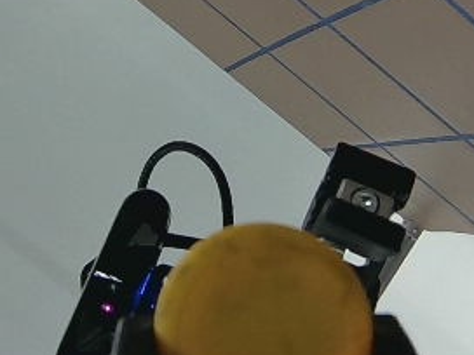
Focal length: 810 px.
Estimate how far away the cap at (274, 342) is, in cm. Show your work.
True size ~ 3.7 cm
Opposite edges: (158, 350), (374, 337)
Apparent size = sqrt((374 - 158)**2 + (350 - 337)**2) = 216 px
Distance = focal length * true size / apparent size = 810 * 3.7 / 216 = 13.9 cm
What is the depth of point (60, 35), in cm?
251.8
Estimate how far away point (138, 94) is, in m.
2.537
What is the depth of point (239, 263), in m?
0.139
